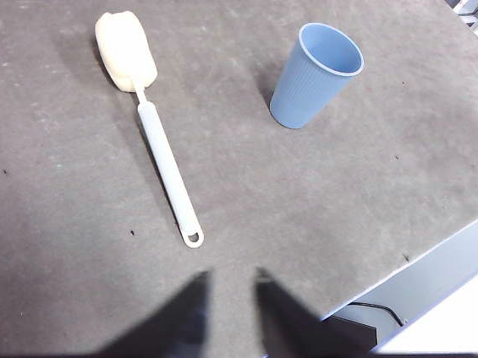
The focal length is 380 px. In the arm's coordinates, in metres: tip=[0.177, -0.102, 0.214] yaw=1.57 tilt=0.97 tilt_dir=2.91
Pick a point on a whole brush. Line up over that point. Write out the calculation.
Whole brush: pixel (148, 127)
Going straight down, the gripper lands at: (218, 298)
Offset right in the picture ≈ -0.032 m
Offset up in the picture ≈ 0.235 m
Picture right, in the arm's axes = (cos(yaw), sin(yaw)) = (cos(1.57), sin(1.57)) = (0.001, 1.000)
Picture up, in the arm's axes = (-sin(yaw), cos(yaw)) = (-1.000, 0.001)
Move = offset right × picture right + offset up × picture up = -0.032 × (0.001, 1.000) + 0.235 × (-1.000, 0.001) = (-0.235, -0.032) m
Goal = tip + move = (0.177, -0.102) + (-0.235, -0.032) = (-0.058, -0.134) m
Length of the move = √((-0.235)² + (-0.032)²) = 0.237 m
Lined up before the move (within 0.02 m)? 0.237 ≥ 0.02, so no
